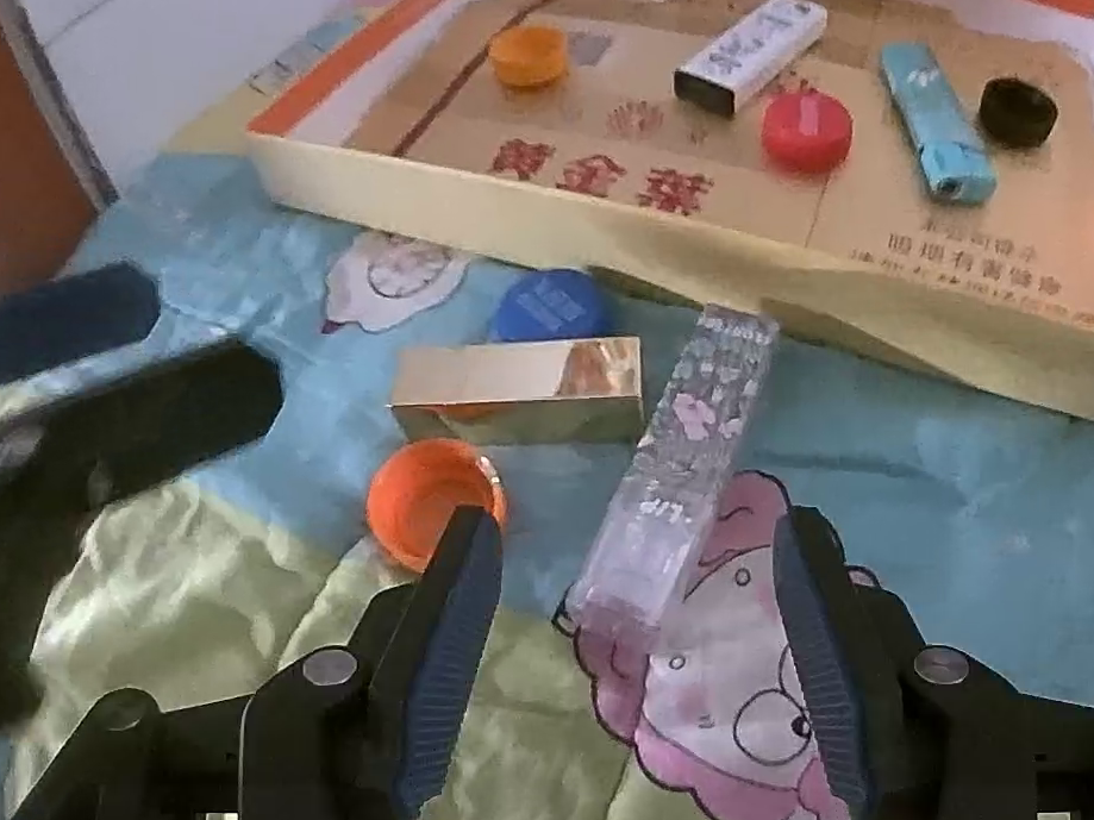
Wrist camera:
Q1. In pixel coordinates where y counts downward from the top row, which of the black cap near 1017,112 or the orange cap near 431,496 has the smaller y value?
A1. the black cap

Q2. In top-left-origin pixel coordinates, is the y of the blue cap near 552,306 minus the y of the black cap near 1017,112 positive or negative?
A2. positive

Q3. Does nudging the black cap near 1017,112 on its right side, as the camera sees it, move it farther or closer, relative to the blue cap near 552,306?
A3. closer

